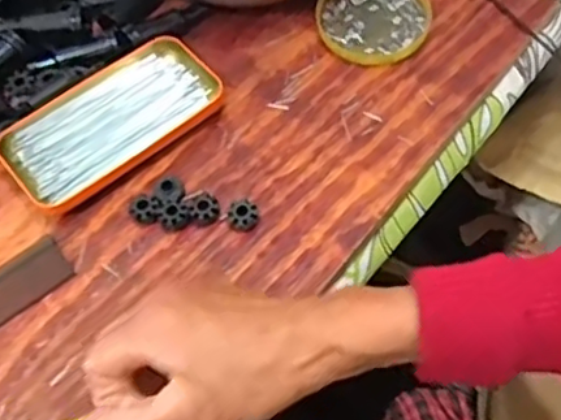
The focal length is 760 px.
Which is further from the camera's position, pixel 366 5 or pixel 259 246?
pixel 366 5

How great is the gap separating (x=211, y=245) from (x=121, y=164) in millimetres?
86

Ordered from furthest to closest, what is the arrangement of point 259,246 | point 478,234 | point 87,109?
point 478,234 → point 87,109 → point 259,246

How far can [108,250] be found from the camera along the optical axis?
0.49 m

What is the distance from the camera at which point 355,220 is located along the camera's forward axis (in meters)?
0.49

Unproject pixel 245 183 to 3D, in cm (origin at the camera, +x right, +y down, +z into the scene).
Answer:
(-2.3, -1.7, 51.2)

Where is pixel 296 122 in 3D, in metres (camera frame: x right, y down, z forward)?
(0.011, -0.061, 0.537)

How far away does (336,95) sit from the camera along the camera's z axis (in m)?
0.55

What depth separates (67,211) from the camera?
0.51 meters

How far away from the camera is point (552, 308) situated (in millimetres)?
330

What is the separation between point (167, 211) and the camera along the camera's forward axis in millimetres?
492

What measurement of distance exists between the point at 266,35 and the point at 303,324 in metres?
0.29

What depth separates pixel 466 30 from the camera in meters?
0.57

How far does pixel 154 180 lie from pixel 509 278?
0.851 feet

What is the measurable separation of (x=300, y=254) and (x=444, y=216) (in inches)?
25.11

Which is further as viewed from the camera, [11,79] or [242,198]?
[11,79]

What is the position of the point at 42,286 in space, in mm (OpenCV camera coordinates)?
(-145, 47, 484)

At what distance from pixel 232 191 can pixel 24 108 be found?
0.16 metres

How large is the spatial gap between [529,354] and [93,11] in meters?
0.41

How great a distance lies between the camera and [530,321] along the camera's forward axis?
0.34 m

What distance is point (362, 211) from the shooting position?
19.51 inches

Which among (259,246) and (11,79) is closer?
(259,246)

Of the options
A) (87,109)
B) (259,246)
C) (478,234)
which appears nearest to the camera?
(259,246)
